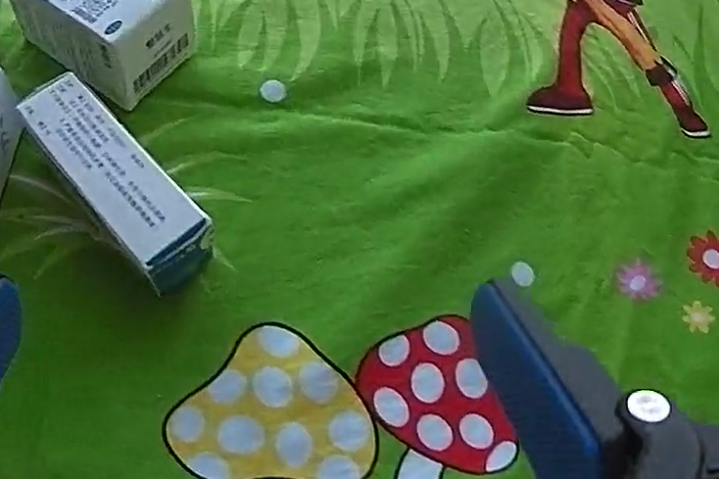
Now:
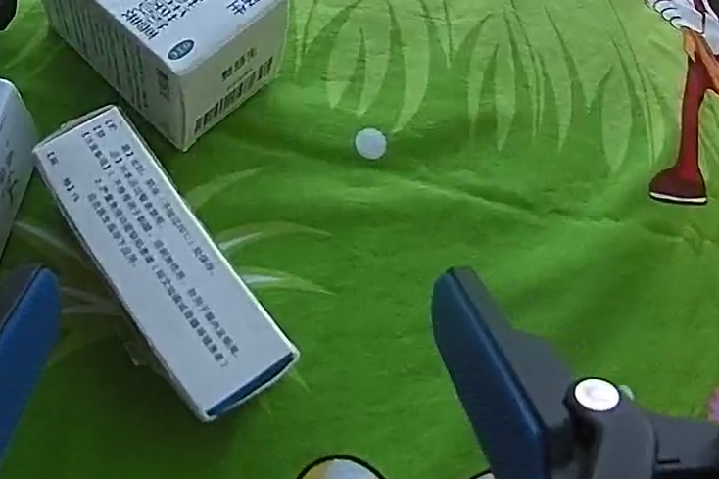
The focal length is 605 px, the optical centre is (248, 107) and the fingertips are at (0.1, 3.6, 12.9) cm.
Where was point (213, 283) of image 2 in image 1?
[146, 177]
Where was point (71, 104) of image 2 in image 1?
[42, 80]
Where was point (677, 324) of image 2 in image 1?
[570, 212]
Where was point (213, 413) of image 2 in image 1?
[165, 291]
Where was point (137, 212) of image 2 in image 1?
[90, 136]
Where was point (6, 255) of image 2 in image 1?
[4, 197]
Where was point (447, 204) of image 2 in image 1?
[340, 129]
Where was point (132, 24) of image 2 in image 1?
[78, 16]
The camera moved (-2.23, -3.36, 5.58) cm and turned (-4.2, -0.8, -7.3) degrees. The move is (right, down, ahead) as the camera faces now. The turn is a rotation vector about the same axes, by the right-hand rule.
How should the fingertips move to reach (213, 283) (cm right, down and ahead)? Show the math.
Same point in image 1: (146, 177)
Lens distortion: small
With the camera's turn undone = (146, 177) rotated by (4.2, 0.8, 7.3) degrees = (150, 120)
Shift in y = 120 - 283 = -163 px
Pixels from centre = 120 - 107 = 13 px
Depth = (focal length × move down - pixels from centre × move ahead) / shift = (605 × (-3.36) - 13 × 5.58) / (-163) = (-2032.8 - 72.54) / (-163) = -2105.34 / (-163) = 12.9 cm
Right of the camera ≈ -0.8 cm
Down from the camera ≈ 3.9 cm
From the fingertips = (right, down, depth) - fingertips = (-0.8, 3.9, 12.9) - (0.1, 3.6, 12.9) = (-0.9, 0.3, 0.0) cm
If I closed now, would that point be between the fingertips? yes
